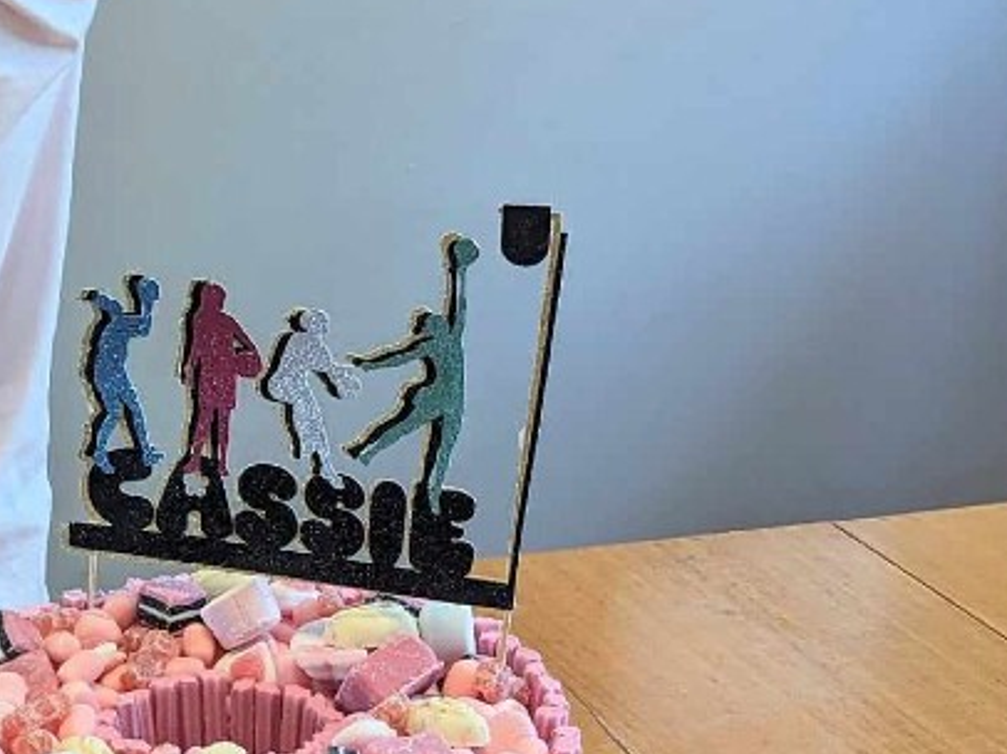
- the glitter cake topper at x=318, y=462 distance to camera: 101.3 centimeters
